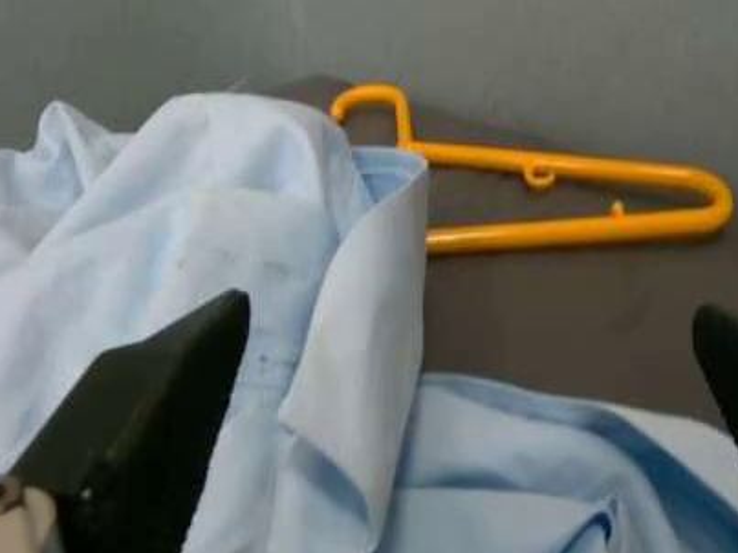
- Can you tell how far the surface at <90, 10> is from the camera?
- ~51 centimeters.
- The surface at <356, 50> — depth?
- ~57 centimeters.
- Is the surface at <125, 54> farther from the camera than the surface at <227, 101>, or is it the other way around?
- The surface at <125, 54>.
- Given 30 centimeters, is the surface at <592, 79> nearer the camera than that?
- No.
- Is it the surface at <621, 154> or the surface at <378, 61> that's closer to the camera?
- The surface at <621, 154>.
